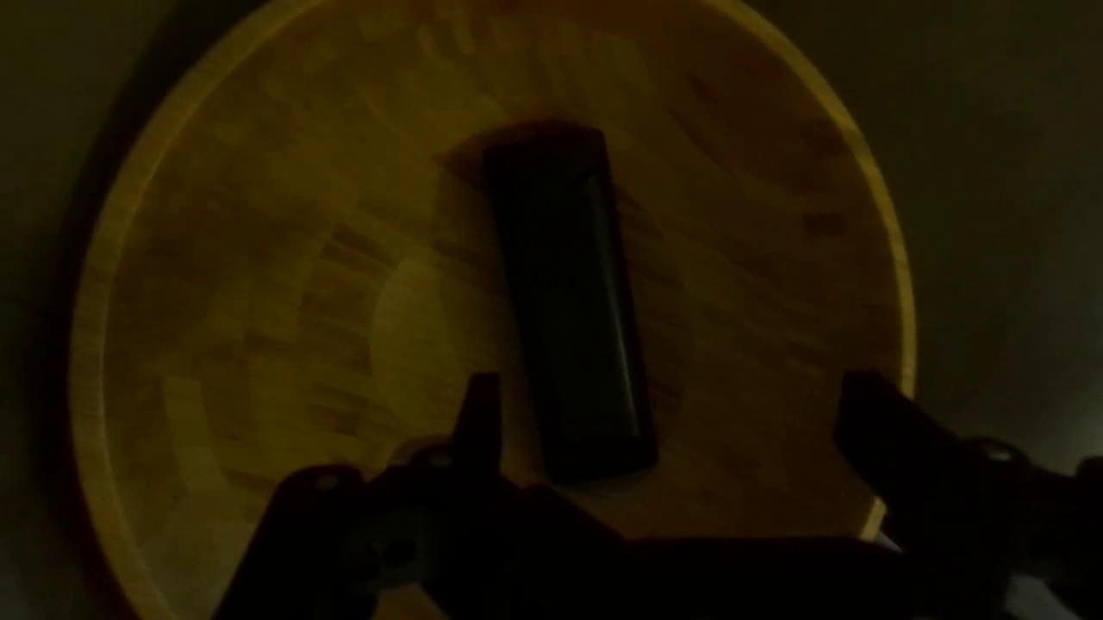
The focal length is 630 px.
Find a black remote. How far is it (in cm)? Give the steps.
Pixel: (573, 311)
Opposite edges: (536, 122), (601, 480)
Size in the image = sqrt((601 - 536)^2 + (480 - 122)^2) = 364 px
Real size: about 17.2 cm
Depth = focal length * real size / size in the image = 630 * 17.2 / 364 = 29.8 cm
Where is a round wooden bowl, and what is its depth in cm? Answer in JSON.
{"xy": [90, 344], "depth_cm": 16.6}
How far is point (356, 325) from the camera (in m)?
0.294
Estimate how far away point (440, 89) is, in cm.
25.5
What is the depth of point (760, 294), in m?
0.304
